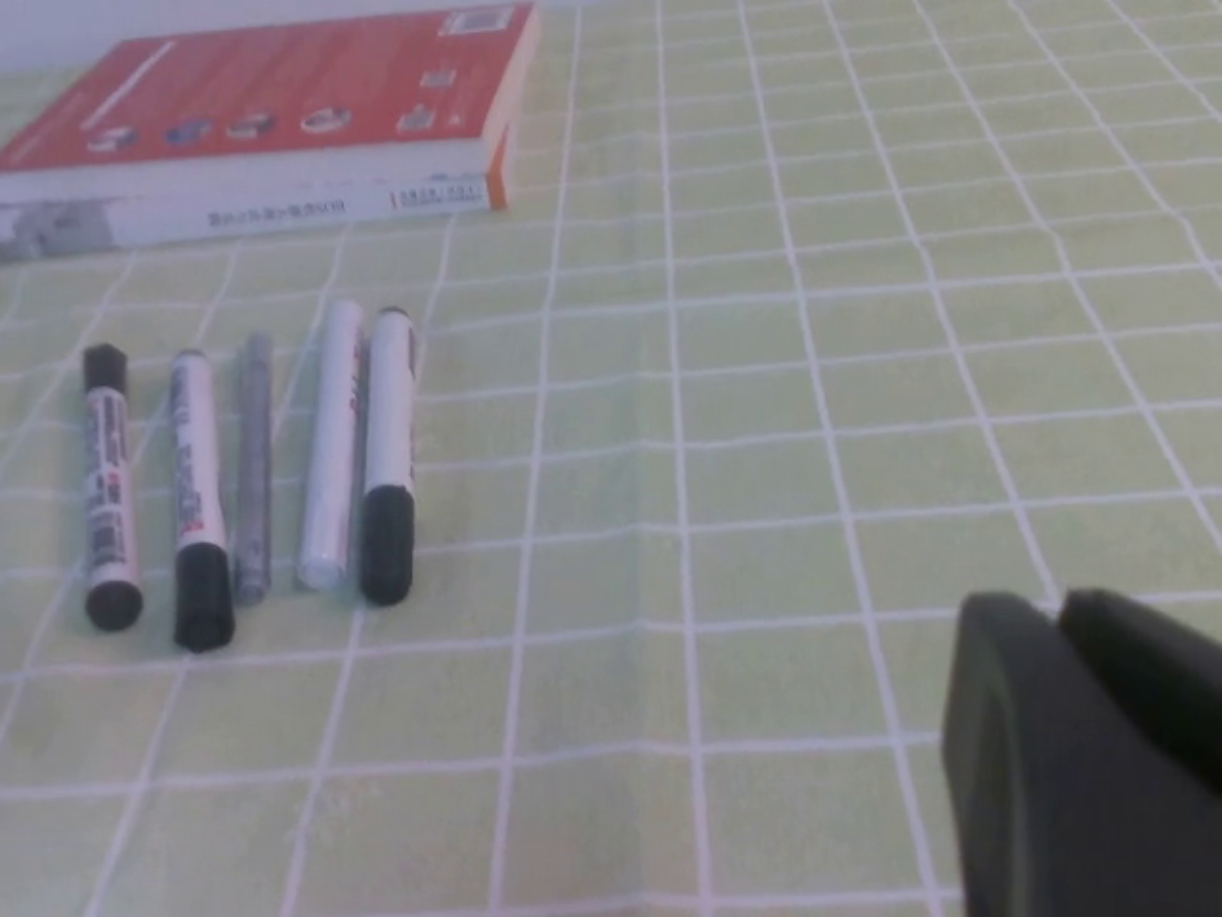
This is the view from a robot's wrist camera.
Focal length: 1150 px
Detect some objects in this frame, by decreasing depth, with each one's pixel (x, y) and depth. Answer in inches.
1. red book: [436, 94]; 21.1 in
2. gray pen: [252, 541]; 13.9 in
3. white marker: [388, 503]; 13.7 in
4. white marker: [325, 539]; 13.4 in
5. white marker: [113, 595]; 13.2 in
6. white marker: [205, 619]; 12.8 in

